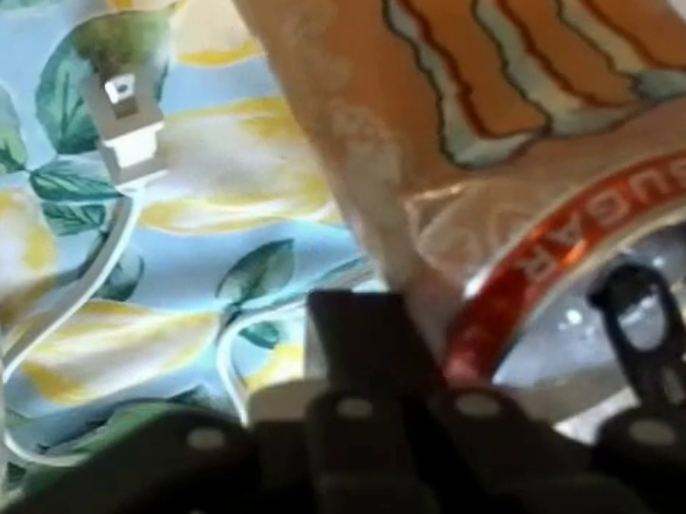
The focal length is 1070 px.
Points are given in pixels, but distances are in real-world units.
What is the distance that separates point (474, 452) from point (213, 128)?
220mm

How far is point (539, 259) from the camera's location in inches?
5.82

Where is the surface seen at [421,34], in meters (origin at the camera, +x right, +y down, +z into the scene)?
(0.012, -0.034, 0.167)

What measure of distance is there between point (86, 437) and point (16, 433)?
30 millimetres

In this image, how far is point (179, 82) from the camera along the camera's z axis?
31.0 centimetres

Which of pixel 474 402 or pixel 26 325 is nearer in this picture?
pixel 474 402

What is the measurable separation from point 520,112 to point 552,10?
0.019m

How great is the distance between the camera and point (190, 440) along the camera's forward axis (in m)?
0.118

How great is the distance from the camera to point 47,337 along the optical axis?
0.392 m

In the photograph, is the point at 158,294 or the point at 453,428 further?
the point at 158,294

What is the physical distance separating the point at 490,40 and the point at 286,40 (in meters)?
0.039

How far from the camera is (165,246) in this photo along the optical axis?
1.204ft

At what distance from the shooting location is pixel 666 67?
161 millimetres

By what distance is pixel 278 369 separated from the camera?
1.426ft

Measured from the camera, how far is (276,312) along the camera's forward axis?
40.1cm

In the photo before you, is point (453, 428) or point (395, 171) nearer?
point (453, 428)

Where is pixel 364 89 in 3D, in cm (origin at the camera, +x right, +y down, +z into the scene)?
(0.3, -2.6, 16.9)
